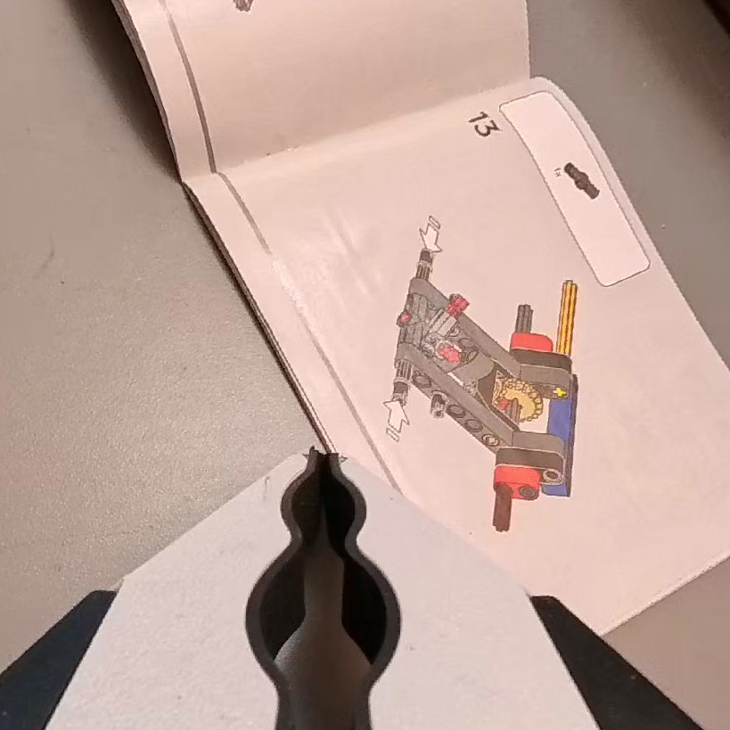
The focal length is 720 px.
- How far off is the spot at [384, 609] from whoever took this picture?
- Estimated at 9.1 centimeters.
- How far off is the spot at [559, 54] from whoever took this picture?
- Estimated at 23.0 centimeters.
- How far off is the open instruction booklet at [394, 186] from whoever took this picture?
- Estimated at 19.0 centimeters.
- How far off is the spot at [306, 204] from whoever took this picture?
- Estimated at 18.2 centimeters.
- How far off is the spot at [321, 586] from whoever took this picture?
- Estimated at 14.1 centimeters.
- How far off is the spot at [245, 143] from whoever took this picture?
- Estimated at 18.3 centimeters.
